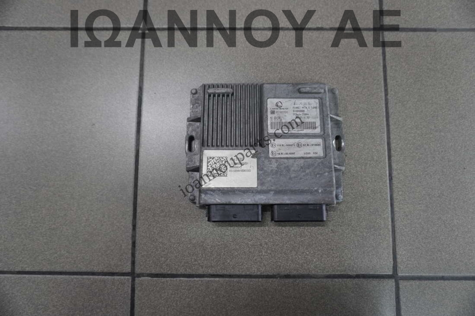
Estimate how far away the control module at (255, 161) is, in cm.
39.6
